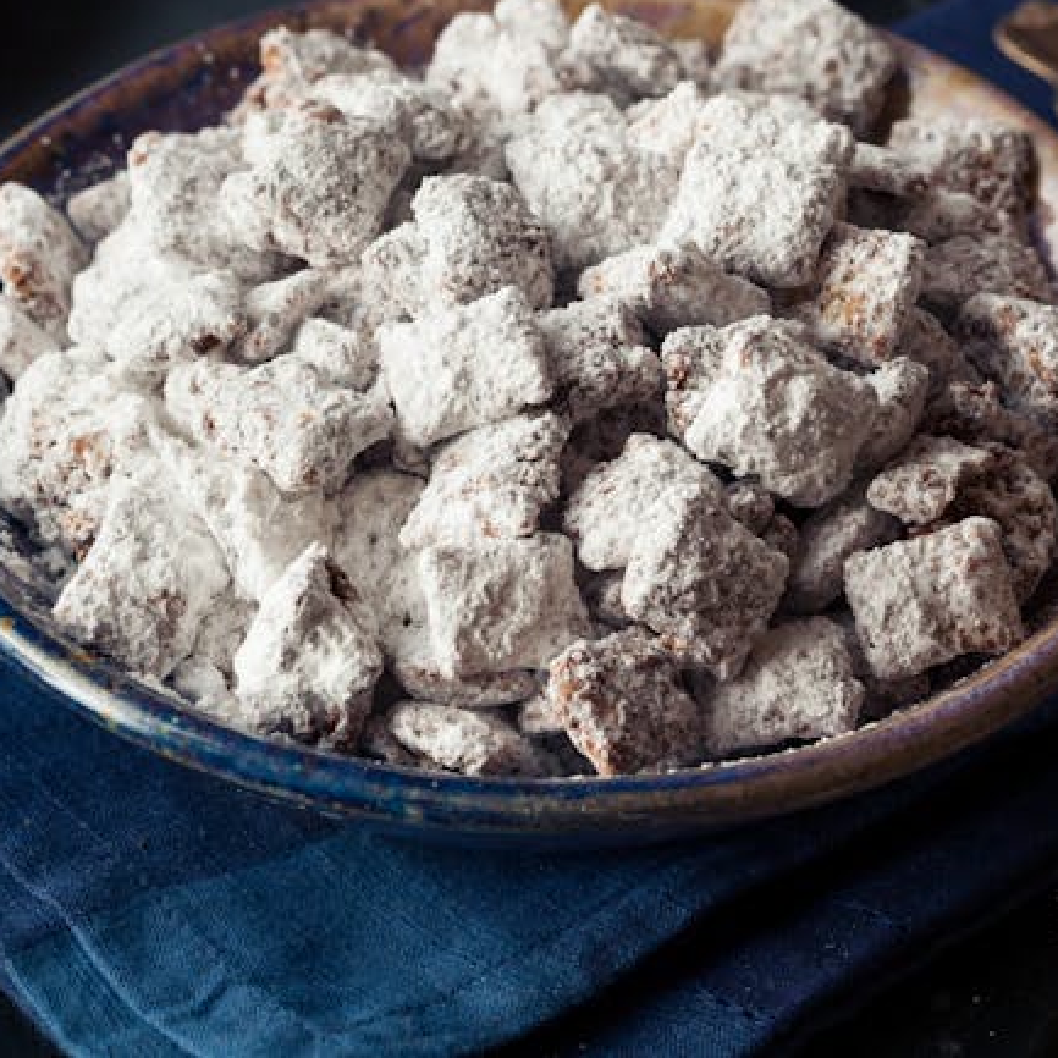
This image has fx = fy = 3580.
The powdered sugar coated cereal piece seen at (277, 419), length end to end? 29 millimeters or so.
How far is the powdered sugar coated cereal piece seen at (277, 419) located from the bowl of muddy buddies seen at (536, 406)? ~33 millimeters
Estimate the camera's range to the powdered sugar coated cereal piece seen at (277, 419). The powdered sugar coated cereal piece seen at (277, 419) sits about 457 millimeters away.
